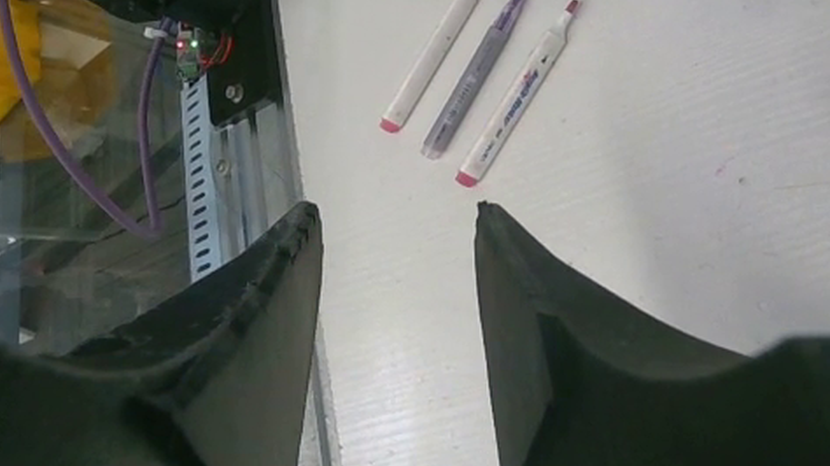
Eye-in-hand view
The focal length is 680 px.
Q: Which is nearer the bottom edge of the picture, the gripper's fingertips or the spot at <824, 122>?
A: the gripper's fingertips
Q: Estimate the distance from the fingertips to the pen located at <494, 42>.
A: 23.6 centimeters
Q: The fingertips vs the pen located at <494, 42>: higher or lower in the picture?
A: lower
